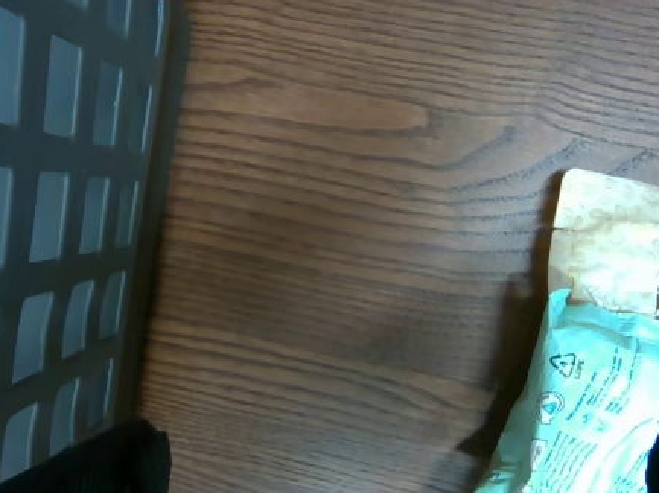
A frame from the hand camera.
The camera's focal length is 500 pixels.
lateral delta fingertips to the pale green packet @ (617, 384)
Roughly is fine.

right: 0.08 metres

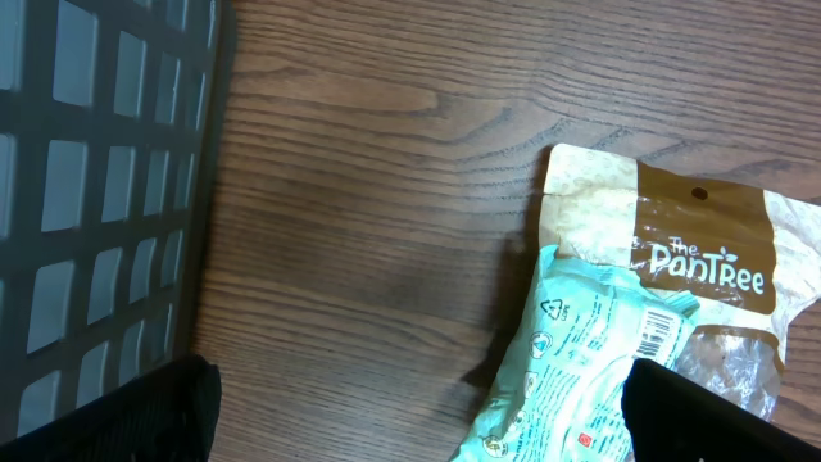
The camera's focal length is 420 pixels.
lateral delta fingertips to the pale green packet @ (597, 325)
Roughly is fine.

right: 0.08 metres

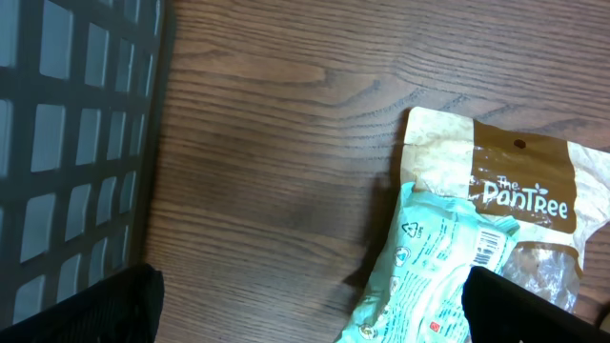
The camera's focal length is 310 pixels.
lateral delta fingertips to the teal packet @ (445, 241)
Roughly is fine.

right: 0.08 metres

